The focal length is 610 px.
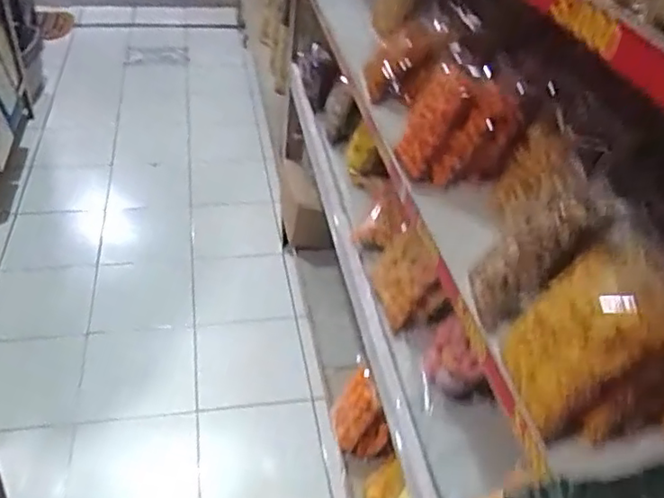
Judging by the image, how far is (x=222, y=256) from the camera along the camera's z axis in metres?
2.111

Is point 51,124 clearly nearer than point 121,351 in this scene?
No

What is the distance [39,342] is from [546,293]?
5.365 ft

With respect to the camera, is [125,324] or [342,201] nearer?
[342,201]

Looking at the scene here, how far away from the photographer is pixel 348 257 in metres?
1.094

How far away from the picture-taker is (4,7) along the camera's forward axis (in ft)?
7.372

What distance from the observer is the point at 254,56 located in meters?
2.800

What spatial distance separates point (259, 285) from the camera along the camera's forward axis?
1.944 meters

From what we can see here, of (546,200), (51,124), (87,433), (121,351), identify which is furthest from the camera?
(51,124)

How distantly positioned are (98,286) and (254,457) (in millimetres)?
759

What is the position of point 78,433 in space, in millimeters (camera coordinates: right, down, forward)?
(-644, 470, 1515)

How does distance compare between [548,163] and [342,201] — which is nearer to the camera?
[548,163]

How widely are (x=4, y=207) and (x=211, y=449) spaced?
3.511 ft

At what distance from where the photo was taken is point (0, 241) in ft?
6.333

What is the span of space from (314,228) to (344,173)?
0.429m

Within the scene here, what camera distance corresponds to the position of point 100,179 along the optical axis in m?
2.209

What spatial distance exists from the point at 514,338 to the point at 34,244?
5.957ft

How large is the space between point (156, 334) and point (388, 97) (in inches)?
42.32

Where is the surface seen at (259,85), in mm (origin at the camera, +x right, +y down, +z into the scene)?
(-314, -704, 2631)

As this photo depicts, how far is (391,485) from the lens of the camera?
1136 mm

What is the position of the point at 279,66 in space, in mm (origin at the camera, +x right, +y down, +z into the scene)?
(-213, -733, 2460)

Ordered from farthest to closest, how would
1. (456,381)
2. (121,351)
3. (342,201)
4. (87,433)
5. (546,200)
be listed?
(121,351) > (87,433) > (342,201) > (456,381) > (546,200)

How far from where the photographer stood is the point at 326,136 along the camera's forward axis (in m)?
1.397
